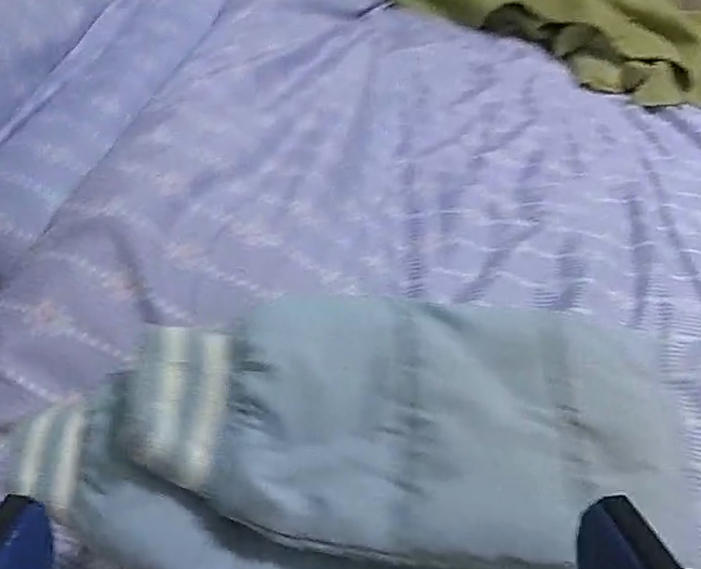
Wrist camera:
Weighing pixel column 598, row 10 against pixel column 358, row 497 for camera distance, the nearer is pixel column 358, row 497.
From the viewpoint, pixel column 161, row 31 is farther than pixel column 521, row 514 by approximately five hundred thirty-seven millimetres.
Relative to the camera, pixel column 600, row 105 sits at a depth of one thousand one hundred seventeen millimetres.
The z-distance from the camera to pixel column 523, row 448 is two hundred fifty-one millimetres.
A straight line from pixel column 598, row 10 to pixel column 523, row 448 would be one thousand two hundred thirty-eight millimetres long.
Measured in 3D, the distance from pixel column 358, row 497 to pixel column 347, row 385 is forty-eight millimetres.
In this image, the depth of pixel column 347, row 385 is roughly two hundred sixty-seven millimetres.
